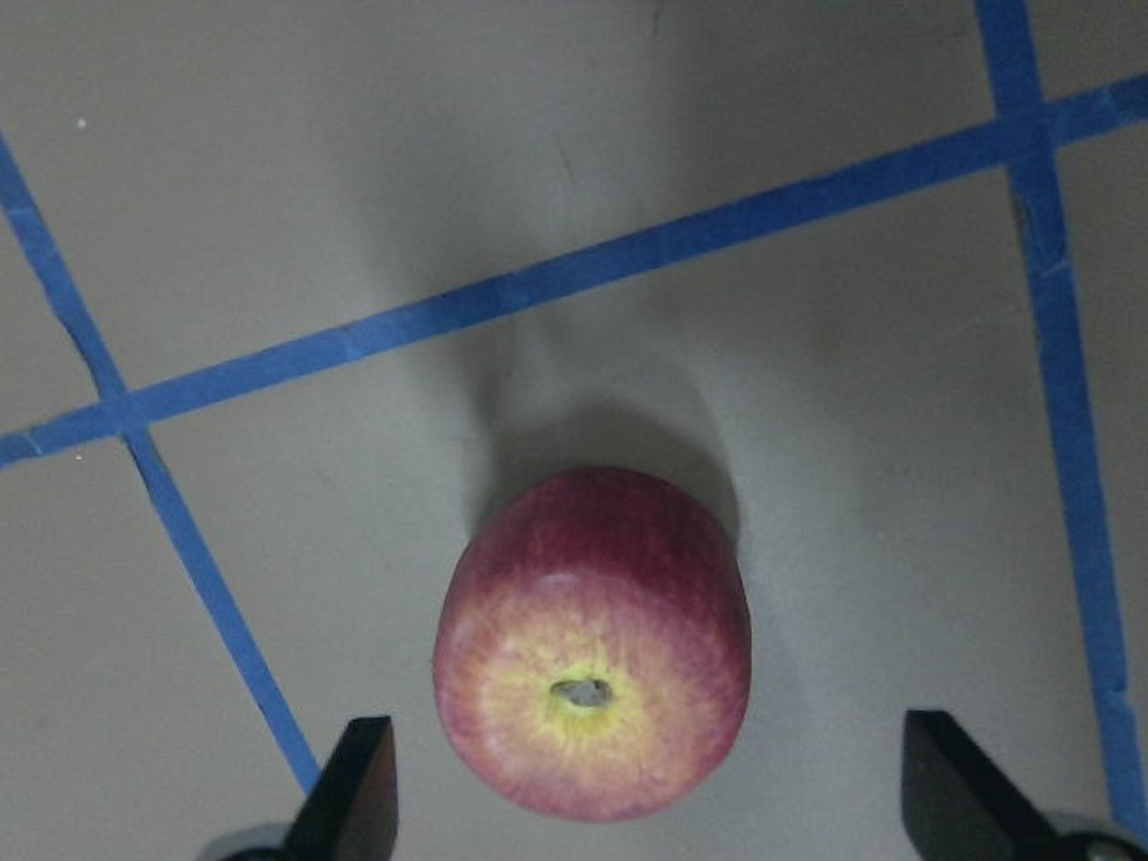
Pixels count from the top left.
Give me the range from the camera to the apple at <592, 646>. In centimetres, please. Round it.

17

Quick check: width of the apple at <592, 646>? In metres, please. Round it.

0.07

